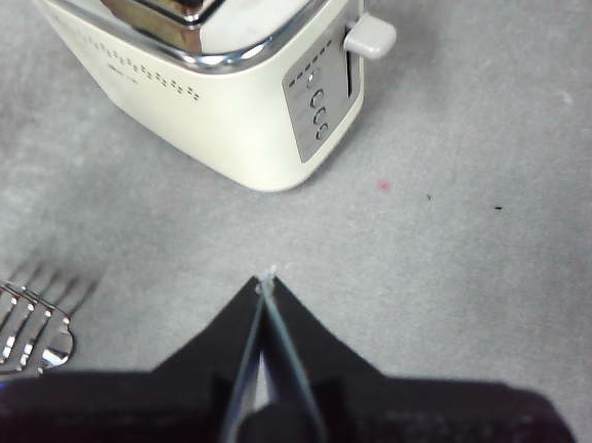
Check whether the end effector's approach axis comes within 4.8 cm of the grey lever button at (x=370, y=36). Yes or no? No
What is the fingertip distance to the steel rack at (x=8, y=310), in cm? 37.3
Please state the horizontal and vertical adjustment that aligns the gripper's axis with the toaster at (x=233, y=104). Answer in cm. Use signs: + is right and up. (-2.4, 2.2)
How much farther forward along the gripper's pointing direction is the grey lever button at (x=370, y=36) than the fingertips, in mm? 204
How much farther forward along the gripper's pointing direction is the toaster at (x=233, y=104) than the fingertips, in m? 0.169
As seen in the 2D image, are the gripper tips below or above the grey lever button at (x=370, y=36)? Below
